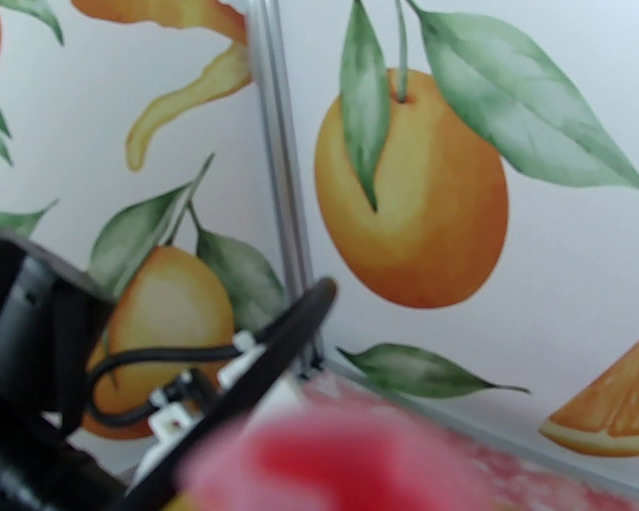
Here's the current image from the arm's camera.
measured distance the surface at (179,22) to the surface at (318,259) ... 37.7cm.
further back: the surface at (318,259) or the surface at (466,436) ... The surface at (318,259).
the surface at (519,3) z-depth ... 32.1cm.
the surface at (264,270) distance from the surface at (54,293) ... 51.2cm.
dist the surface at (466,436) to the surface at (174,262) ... 42.0cm.
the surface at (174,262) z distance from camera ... 56.2cm.
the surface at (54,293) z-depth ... 14.7cm.
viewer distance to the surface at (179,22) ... 49.1cm.
